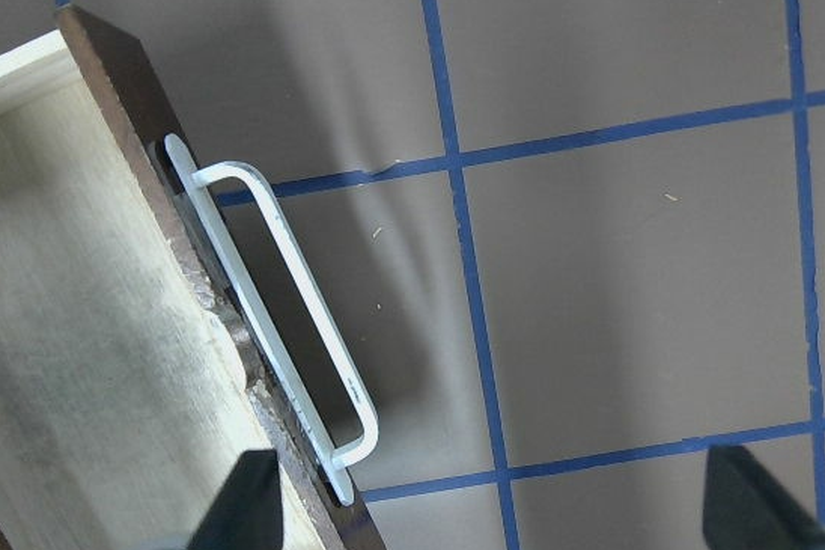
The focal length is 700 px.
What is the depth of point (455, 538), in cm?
54.1
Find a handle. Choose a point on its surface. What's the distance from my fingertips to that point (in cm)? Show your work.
Where the fingertips would meet: pixel (492, 460), depth ~ 15.9 cm
Handle: pixel (196, 180), depth ~ 33.2 cm
Forward = object depth - fingertip depth = 33.2 - 15.9 = 17.3 cm
Right of the fingertips ~ -12.7 cm
Down from the fingertips ~ -9.0 cm
Straight-line distance = sqrt(forward**2 + right**2 + down**2) = sqrt(17.3**2 + (-12.7)**2 + (-9.0)**2) = 23.3 cm
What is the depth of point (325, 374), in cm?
51.4
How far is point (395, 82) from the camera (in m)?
0.474
